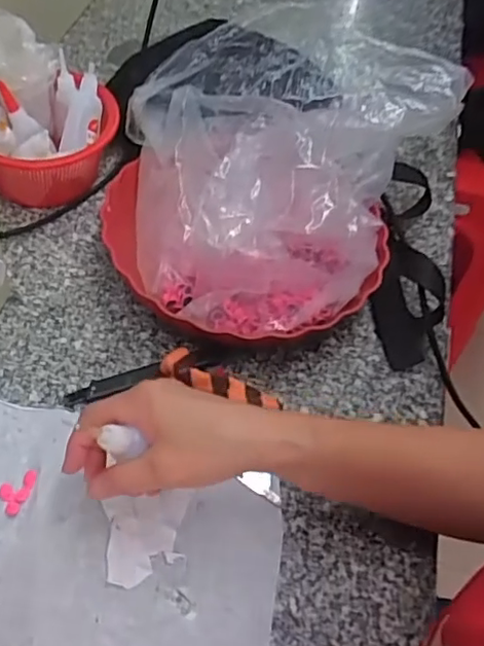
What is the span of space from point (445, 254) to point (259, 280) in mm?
237

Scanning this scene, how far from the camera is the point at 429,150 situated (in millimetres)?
734

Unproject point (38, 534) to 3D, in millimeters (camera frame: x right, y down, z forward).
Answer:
(-142, 148, 384)

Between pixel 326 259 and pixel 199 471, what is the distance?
283 millimetres

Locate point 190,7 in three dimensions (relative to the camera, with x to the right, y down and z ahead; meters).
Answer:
(-0.081, -0.425, 0.865)

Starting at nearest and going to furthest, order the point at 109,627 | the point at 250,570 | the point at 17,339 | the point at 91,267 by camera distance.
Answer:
1. the point at 109,627
2. the point at 250,570
3. the point at 17,339
4. the point at 91,267

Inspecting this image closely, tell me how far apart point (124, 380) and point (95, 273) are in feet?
0.421

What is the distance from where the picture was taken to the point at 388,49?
658 millimetres

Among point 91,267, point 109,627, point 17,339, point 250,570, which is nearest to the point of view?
point 109,627

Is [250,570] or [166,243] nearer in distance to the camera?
[250,570]

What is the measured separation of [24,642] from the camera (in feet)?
1.124

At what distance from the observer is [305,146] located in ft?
1.549

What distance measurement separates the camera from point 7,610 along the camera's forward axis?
0.352 metres

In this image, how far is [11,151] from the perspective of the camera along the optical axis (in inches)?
20.60

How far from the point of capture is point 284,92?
592 mm

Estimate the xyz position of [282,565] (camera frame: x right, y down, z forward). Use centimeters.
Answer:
(2.5, 17.0, 41.4)

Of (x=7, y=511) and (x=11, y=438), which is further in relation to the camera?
(x=11, y=438)

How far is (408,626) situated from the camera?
40.6 centimetres

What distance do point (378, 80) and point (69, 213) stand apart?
0.326m

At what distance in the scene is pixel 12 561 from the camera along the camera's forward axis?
0.372 metres

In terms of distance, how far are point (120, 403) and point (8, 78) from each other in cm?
36.9

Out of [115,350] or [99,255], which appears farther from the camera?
[99,255]

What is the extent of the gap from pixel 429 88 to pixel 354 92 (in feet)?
0.232
